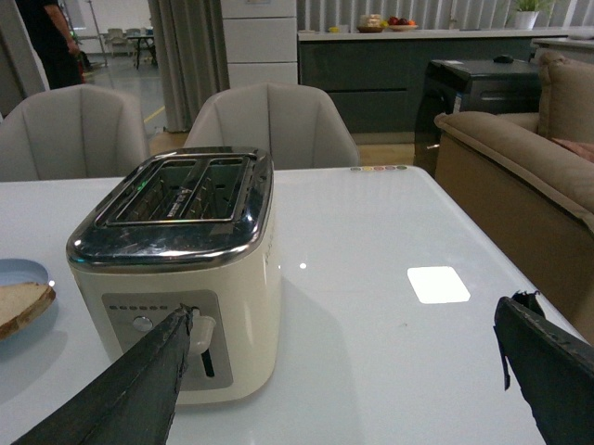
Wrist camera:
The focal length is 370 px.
farther from camera: the sofa at (520, 158) or point (15, 402)?
Farther: the sofa at (520, 158)
Please compute the straight-line distance between the sofa at (520, 158) and point (15, 402). Report lengths in mm.
Straight line: 1387 mm.
Distance of point (367, 240) from the lens in mm?
I'd estimate 620 mm.
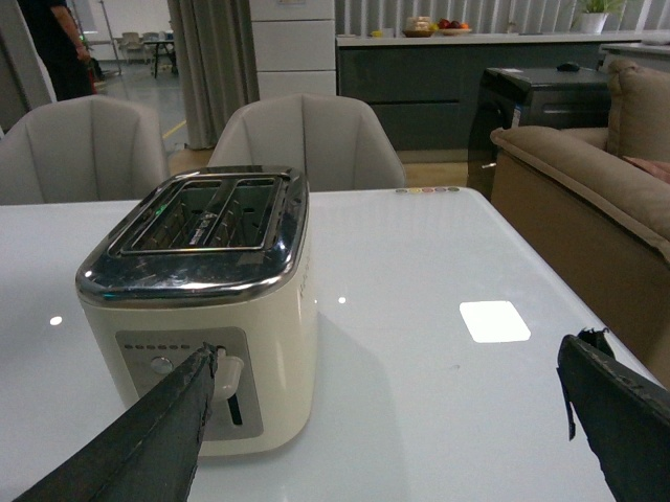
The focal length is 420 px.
farther from camera: the sofa at (586, 200) or the toaster at (210, 303)?
Farther: the sofa
Please compute the straight-line distance between the toaster at (210, 303) and the sofa at (586, 200). Report lengths in mm.
Straight line: 1257 mm.
Distance of point (34, 397) from the lens in mm?
I'd estimate 426 mm.
